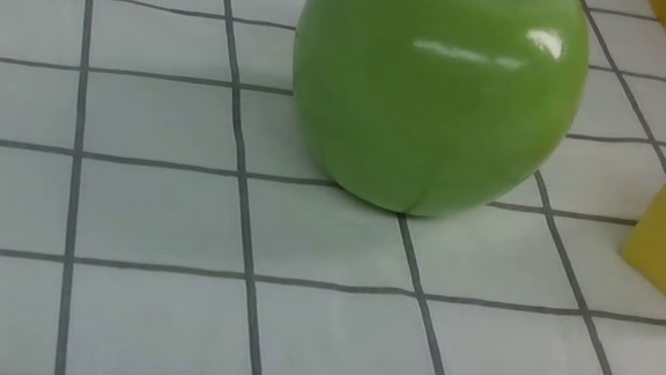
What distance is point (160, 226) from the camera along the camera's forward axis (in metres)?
0.282

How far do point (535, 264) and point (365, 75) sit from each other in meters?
0.081

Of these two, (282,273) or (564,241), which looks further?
(564,241)

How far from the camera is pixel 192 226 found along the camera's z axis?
0.286 m

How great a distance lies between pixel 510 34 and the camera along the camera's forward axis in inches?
10.78

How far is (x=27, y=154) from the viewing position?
0.288m

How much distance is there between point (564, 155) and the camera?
356 mm

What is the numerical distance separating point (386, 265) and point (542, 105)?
5.9cm

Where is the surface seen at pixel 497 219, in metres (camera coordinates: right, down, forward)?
(0.049, 0.010, 0.324)

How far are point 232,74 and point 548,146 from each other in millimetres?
104

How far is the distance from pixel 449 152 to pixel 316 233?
44mm

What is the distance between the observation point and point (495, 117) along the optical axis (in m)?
0.277

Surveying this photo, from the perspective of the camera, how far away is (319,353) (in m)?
0.266

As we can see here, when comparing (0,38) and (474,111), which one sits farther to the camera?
(0,38)

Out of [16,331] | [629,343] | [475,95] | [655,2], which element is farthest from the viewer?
[655,2]

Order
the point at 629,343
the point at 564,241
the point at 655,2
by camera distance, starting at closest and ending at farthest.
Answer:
the point at 629,343 → the point at 564,241 → the point at 655,2

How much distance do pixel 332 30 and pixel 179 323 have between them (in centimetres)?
8.8

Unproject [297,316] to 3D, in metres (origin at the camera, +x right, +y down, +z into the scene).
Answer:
(-0.009, 0.034, 0.273)

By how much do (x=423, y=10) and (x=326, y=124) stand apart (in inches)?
1.62

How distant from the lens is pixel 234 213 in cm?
29.4

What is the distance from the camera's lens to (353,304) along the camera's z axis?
28.2 cm

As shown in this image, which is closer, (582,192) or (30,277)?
(30,277)

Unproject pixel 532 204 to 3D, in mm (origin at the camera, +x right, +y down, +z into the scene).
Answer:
(61, 6, 334)
